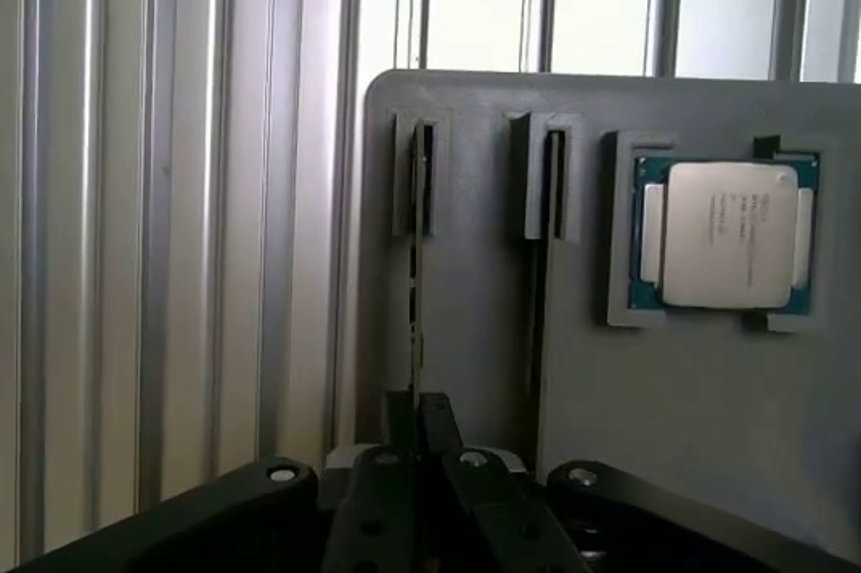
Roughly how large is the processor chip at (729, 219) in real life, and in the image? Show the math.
Real size ~ 4.1 cm
Opposite edges: (726, 307), (731, 162)
Size in pixels = sqrt((731 - 726)**2 + (307 - 162)**2) = 145 px
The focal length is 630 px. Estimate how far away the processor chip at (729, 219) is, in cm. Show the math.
Distance from the camera = focal length * real size / size in pixels = 630 * 4.1 / 145 = 17.8 cm
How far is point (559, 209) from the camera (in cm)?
17.2
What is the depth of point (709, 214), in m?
0.179
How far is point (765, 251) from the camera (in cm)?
17.9
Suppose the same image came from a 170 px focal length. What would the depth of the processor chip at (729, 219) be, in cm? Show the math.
Distance from the camera = focal length * real size / size in pixels = 170 * 4.1 / 145 = 4.8 cm
